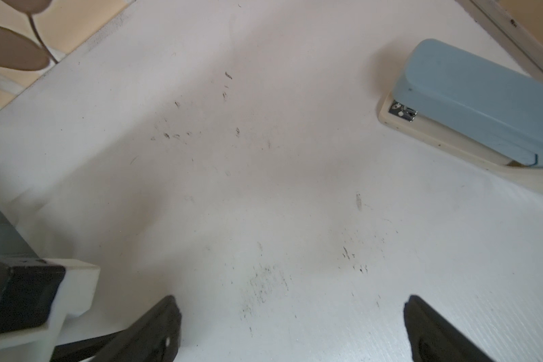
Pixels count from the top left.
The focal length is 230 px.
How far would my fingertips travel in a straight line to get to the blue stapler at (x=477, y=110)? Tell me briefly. It's 0.151 meters.
